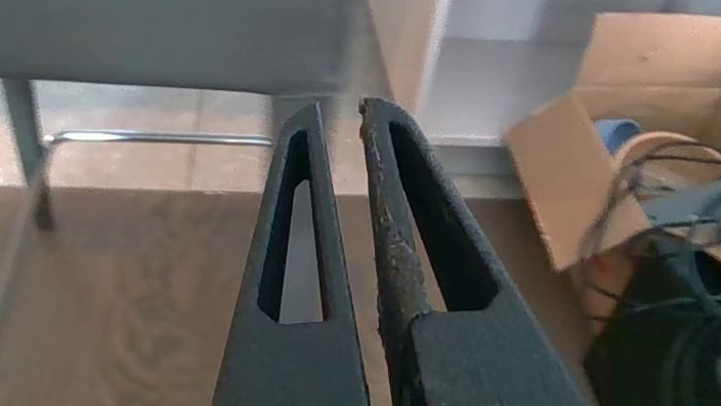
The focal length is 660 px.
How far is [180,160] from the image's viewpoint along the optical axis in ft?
3.690

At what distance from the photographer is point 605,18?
0.940 metres

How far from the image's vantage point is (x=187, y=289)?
932 mm

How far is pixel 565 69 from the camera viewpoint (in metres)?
1.252

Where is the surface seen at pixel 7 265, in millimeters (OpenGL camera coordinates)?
(-512, -91, -922)

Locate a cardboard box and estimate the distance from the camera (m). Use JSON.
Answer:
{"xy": [626, 118], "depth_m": 1.060}

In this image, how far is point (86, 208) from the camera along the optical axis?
1024mm

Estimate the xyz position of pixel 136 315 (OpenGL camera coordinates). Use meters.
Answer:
(-0.307, -0.153, -0.892)

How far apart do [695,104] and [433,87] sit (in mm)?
407

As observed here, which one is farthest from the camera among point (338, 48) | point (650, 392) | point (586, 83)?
point (586, 83)

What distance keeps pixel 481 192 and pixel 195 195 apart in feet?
1.603

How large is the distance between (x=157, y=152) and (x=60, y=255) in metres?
0.261

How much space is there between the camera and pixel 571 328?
3.196 feet

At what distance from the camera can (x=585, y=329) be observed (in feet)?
3.196

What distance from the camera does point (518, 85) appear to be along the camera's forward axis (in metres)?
1.191

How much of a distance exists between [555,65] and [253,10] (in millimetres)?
1010

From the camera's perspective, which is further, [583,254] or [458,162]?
[458,162]
